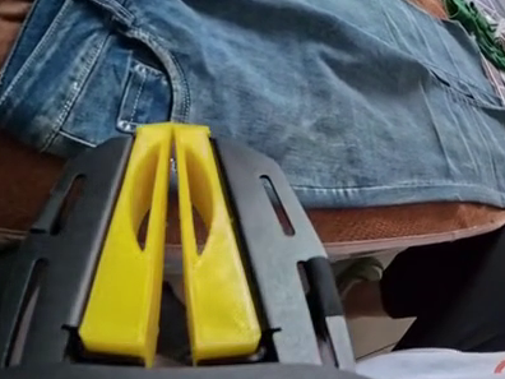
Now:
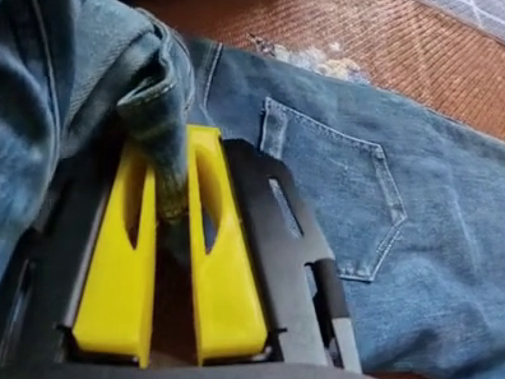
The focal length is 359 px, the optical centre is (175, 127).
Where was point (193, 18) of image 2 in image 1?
out of view
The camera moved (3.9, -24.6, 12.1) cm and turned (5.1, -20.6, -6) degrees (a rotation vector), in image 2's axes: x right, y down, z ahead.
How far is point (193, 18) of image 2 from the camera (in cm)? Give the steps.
Same point in image 1: out of view, so can't triangulate
Estimated depth ≈ 48.4 cm
